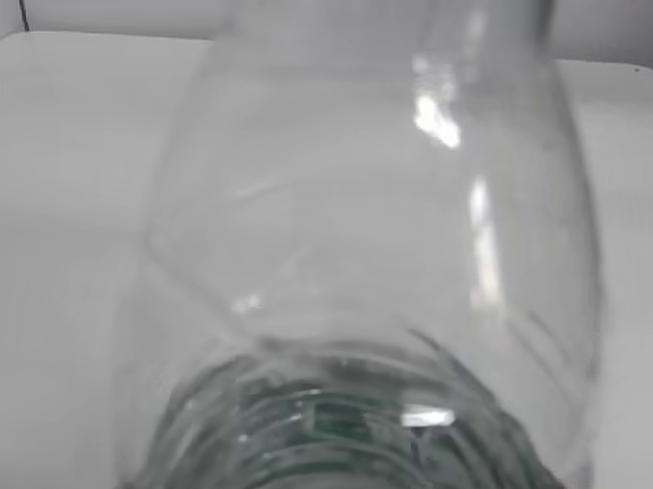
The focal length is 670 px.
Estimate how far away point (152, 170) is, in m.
0.404
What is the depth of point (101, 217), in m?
0.354
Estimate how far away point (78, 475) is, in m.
0.215
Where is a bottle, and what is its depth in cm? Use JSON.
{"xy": [364, 344], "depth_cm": 27.6}
